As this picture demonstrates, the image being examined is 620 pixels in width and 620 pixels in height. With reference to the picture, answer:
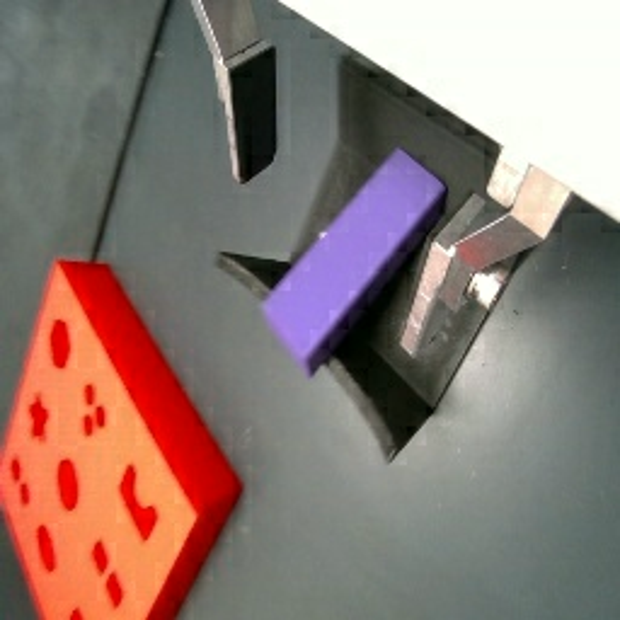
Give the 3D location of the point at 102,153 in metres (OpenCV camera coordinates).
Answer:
(-0.191, -0.114, 0.359)

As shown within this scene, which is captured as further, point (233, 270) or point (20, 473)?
point (20, 473)

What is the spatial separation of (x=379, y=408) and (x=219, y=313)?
170 mm

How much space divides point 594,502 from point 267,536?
0.675 ft

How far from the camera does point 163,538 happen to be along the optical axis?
27.2 centimetres

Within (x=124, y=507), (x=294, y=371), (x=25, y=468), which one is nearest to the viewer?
(x=294, y=371)

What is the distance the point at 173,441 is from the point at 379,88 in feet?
0.756

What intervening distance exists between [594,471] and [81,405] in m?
0.363

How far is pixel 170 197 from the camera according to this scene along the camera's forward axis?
1.102ft

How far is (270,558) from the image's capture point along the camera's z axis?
0.285m

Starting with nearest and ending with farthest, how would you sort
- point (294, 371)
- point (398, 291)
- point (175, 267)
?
point (398, 291) < point (294, 371) < point (175, 267)

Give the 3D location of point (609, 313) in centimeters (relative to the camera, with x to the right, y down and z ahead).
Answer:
(14.6, 0.0, 17.9)

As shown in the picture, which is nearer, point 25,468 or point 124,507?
point 124,507

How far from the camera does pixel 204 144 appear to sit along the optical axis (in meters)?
0.314

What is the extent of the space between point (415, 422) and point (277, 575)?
0.160 m

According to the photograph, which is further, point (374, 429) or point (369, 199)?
point (369, 199)

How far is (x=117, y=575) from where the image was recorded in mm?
302

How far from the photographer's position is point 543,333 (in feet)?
0.631

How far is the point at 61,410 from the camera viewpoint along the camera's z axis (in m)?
0.343

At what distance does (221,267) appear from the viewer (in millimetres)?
209

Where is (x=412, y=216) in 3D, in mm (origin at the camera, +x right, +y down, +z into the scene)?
(55, -36, 190)

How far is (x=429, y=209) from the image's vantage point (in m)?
0.193

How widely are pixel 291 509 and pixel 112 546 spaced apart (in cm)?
15.4
